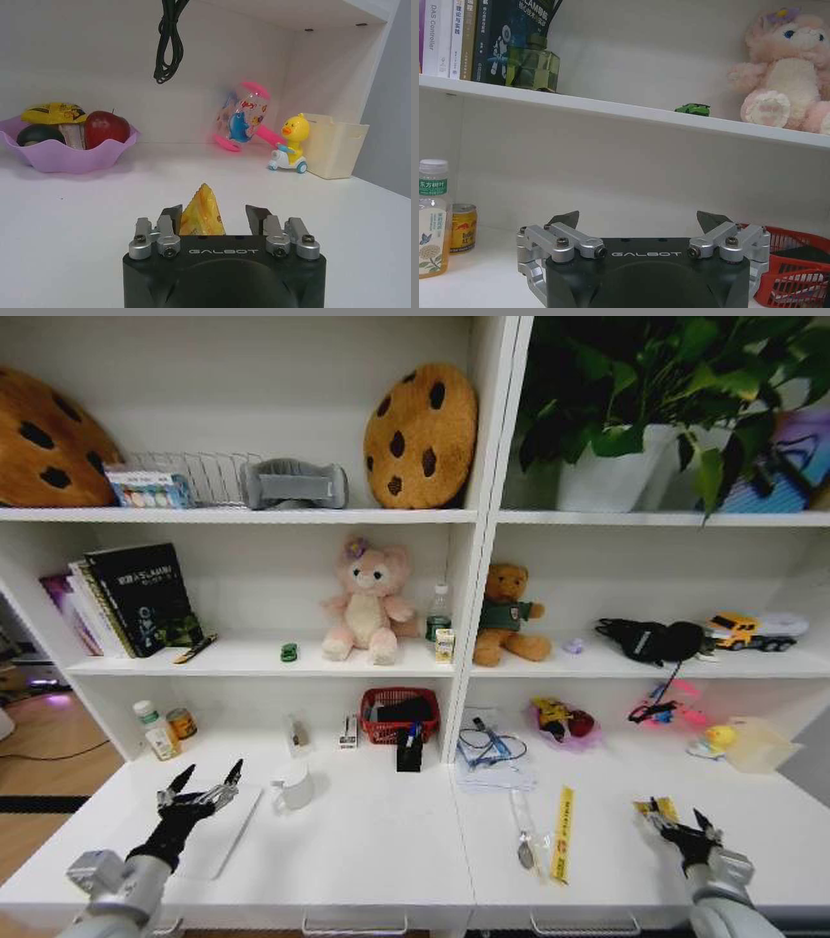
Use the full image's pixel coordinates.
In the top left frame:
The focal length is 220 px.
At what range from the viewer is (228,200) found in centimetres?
32.6

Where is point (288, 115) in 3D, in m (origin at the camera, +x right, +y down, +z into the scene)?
(0.239, -0.086, 0.631)

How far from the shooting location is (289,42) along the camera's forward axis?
60.7cm

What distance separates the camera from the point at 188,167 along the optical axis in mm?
423

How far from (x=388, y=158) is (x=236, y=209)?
2.158 feet

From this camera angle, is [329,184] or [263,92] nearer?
[329,184]

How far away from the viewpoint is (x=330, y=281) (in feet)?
0.668

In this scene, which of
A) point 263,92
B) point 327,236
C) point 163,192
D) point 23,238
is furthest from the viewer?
point 263,92

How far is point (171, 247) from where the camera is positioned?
0.338 feet

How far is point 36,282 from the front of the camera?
0.167 metres

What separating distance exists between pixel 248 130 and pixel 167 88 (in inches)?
8.15

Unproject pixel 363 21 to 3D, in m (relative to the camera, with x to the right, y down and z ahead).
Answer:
(0.329, -0.257, 0.458)

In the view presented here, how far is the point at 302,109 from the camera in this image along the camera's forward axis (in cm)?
59.6

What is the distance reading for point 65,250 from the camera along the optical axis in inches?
7.83

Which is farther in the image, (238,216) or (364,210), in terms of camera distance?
(364,210)

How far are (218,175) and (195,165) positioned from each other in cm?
5.7

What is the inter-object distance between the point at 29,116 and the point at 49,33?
14.4 cm
